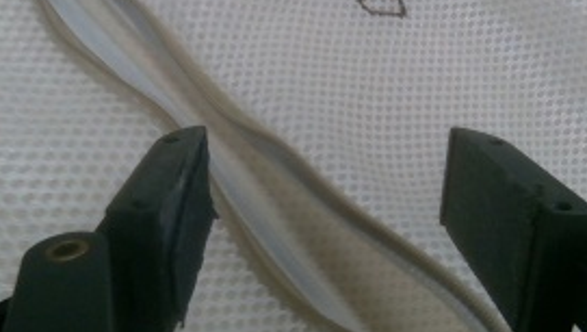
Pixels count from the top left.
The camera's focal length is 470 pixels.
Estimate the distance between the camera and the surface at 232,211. around 14.8 cm
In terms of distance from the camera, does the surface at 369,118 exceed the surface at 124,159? yep
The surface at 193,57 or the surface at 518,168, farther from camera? the surface at 193,57
